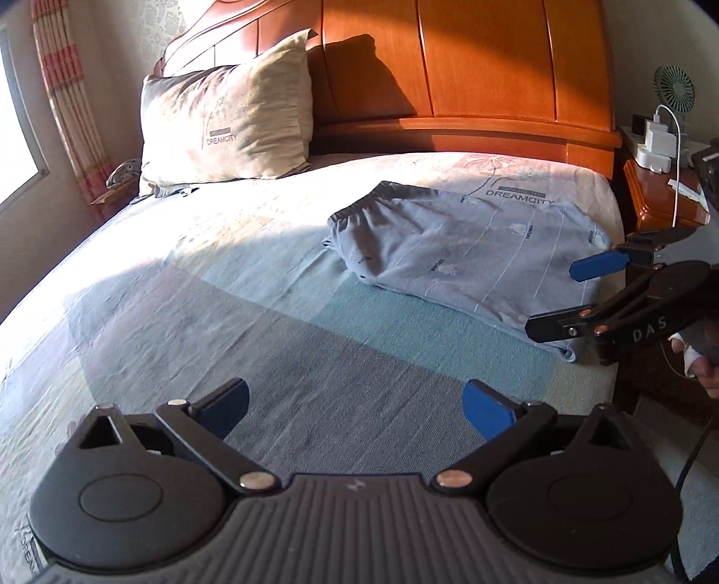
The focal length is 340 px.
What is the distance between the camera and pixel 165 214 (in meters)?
0.831

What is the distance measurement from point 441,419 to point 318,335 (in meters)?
0.155

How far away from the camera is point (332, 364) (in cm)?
30.9

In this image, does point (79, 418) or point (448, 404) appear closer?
point (448, 404)

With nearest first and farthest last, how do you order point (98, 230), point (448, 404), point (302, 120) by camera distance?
point (448, 404) → point (302, 120) → point (98, 230)

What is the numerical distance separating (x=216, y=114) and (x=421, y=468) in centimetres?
84.1

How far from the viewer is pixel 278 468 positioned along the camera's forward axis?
0.238 m

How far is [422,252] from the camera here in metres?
0.359

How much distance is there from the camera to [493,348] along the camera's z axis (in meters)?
0.275

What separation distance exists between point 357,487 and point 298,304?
334mm

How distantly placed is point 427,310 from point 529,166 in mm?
384

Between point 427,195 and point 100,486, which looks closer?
point 100,486

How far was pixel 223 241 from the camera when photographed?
567 mm

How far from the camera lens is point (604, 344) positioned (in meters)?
0.134

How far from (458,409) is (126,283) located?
643mm

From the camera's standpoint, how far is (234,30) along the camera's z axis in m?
0.766

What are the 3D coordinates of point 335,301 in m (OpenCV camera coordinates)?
(-0.022, -0.002, 0.373)

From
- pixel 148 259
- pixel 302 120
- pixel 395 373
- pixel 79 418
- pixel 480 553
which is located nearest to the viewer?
pixel 480 553

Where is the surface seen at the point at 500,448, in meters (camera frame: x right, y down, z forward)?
(0.035, 0.035, 0.070)

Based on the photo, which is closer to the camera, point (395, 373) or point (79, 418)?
point (395, 373)

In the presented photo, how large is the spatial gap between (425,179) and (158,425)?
546 millimetres

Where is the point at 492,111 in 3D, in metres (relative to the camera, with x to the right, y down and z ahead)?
(0.264, -0.370, 0.529)

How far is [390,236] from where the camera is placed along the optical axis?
398 mm
